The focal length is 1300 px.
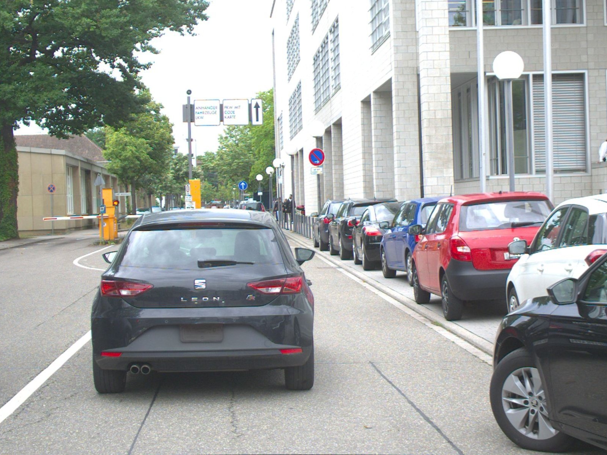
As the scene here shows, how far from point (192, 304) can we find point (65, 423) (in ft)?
4.04

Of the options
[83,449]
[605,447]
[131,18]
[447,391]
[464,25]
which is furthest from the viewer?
[131,18]

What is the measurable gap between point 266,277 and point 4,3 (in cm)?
4669

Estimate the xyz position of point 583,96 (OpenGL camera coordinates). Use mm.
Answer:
(8003, 3718, -37198)

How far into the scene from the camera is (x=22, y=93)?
56.4m

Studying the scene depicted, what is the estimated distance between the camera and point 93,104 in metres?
65.8

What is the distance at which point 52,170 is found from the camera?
258 ft

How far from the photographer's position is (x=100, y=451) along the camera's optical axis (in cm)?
771

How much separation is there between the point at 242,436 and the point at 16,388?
2.73 metres

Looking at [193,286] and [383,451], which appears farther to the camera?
[193,286]

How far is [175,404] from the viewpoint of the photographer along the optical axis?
9576mm

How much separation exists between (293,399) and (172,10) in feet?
178

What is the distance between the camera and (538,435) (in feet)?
25.1

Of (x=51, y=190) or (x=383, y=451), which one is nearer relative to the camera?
(x=383, y=451)

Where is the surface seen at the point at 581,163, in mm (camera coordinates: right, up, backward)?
(7954, 1804, -37272)

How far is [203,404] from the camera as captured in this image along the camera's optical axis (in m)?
9.56

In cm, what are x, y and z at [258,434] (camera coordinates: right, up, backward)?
(-29, -133, -840)

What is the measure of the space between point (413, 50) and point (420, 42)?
1.00 ft

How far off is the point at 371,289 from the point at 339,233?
13185 millimetres

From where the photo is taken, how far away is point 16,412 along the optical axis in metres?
9.14

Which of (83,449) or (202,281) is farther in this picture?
(202,281)

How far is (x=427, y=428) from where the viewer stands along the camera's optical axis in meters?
8.52

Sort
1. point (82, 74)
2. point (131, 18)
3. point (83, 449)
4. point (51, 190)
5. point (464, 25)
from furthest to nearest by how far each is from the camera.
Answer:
point (51, 190)
point (82, 74)
point (131, 18)
point (464, 25)
point (83, 449)
